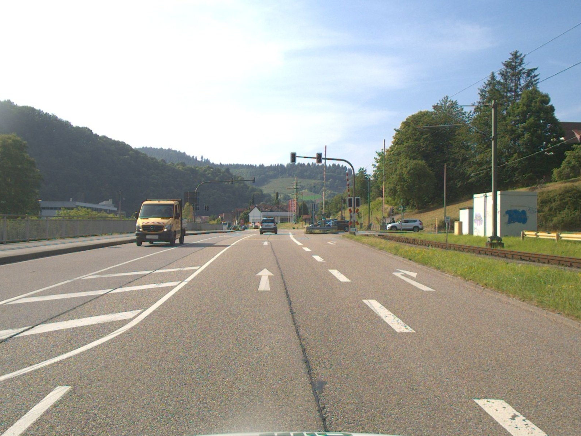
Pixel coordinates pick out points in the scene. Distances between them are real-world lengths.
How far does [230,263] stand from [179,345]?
38.1ft

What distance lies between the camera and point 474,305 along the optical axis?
9918mm

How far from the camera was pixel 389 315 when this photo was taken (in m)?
8.87

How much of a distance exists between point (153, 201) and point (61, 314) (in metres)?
23.6

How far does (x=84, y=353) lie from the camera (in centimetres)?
621

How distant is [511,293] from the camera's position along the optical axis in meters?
10.7

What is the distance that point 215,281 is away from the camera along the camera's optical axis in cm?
1312

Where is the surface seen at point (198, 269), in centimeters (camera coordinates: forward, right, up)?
(1600, -251, -134)

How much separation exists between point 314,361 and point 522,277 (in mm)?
6340

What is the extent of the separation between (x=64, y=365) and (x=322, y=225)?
182 ft

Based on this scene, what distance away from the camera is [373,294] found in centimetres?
1126

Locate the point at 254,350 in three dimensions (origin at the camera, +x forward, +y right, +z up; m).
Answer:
(6.59, -0.41, -1.41)

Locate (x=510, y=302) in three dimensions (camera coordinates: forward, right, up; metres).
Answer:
(10.18, 3.78, -1.39)

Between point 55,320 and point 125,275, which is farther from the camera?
point 125,275

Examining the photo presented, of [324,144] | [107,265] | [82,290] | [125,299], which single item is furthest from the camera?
[324,144]

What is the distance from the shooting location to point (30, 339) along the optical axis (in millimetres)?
6889

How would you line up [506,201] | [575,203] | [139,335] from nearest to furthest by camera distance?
[139,335] → [506,201] → [575,203]

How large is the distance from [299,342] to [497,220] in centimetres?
3487

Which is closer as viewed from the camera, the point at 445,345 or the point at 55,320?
the point at 445,345

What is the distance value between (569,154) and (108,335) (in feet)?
276

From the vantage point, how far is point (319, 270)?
15947 mm

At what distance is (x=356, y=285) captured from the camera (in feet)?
41.4

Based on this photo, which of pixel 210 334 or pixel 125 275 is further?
pixel 125 275
